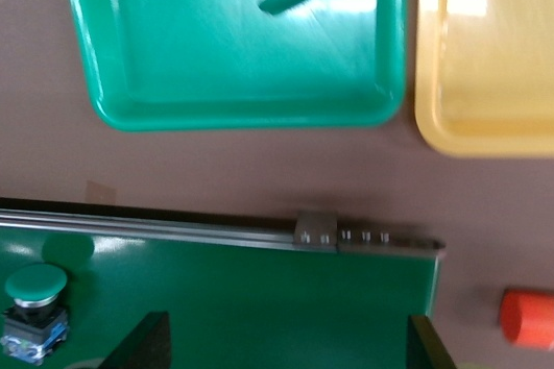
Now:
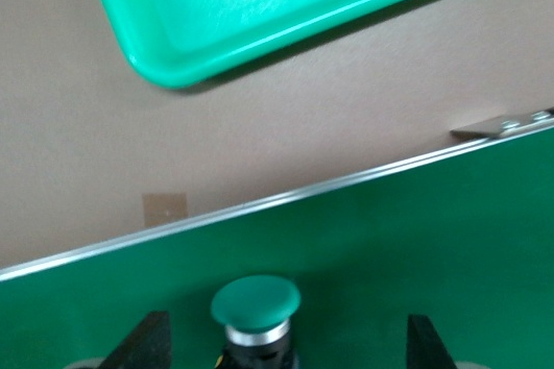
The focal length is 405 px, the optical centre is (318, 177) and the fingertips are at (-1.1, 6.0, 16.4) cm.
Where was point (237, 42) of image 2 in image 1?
[171, 114]
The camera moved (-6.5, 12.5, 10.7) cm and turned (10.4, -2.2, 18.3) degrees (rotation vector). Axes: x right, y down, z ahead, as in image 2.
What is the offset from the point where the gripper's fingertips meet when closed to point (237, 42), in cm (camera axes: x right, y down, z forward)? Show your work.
Same point in image 1: (171, 114)
Lens distortion: small
Without the rotation = (171, 114) rotated by (-10.4, 2.2, -18.3) degrees = (188, 233)
Parallax in y = 233 - 42 = 191 px
Pixels from centre = 233 - 177 = 56 px
Depth = (focal length × move down - pixels from centre × move ahead) / parallax = (405 × 12.5 - 56 × 10.7) / 191 = (5062.5 - 599.2) / 191 = 4463.3 / 191 = 23.4 cm
Right of the camera = (x - centre x) × depth / focal length = (237 - 318) × 23.4 / 405 = -4.7 cm
Down from the camera = (y - centre y) × depth / focal length = (42 - 177) × 23.4 / 405 = -7.8 cm
Offset = (right, down, depth) - fingertips = (-4.7, -7.8, 23.4) - (-1.1, 6.0, 16.4) = (-3.6, -13.8, 7.0) cm
Is that point where the fingertips would close? no
